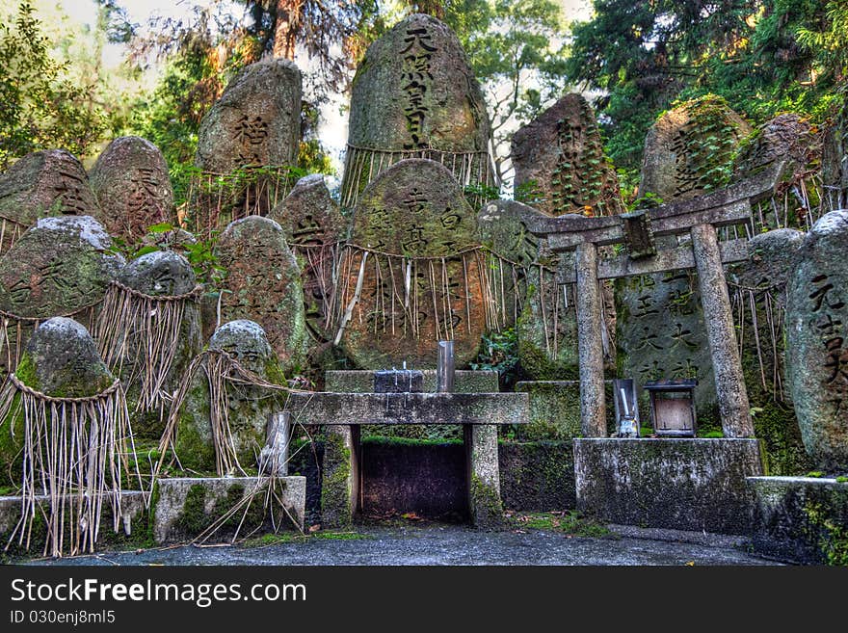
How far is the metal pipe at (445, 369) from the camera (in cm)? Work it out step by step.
Opposite edges: (445, 340), (445, 392)
True size ≈ 39.5 cm
Size in pixels = 392 - 340 = 52 px
Focal length ≈ 590 px
Distance = focal length × true size / size in pixels = 590 × 39.5 / 52 = 448.2 cm
